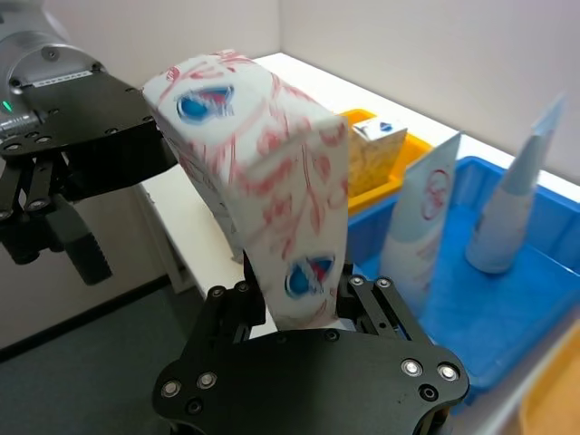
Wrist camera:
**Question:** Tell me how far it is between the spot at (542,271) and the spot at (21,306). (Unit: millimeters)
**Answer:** 1348 millimeters

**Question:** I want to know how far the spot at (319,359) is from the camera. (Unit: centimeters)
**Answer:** 11.1 centimeters

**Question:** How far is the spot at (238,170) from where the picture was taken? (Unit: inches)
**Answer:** 3.5 inches

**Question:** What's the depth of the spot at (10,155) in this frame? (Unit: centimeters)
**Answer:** 16.4 centimeters

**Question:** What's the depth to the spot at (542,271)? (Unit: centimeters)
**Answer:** 35.9 centimeters

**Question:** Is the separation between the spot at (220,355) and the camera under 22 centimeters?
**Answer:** yes

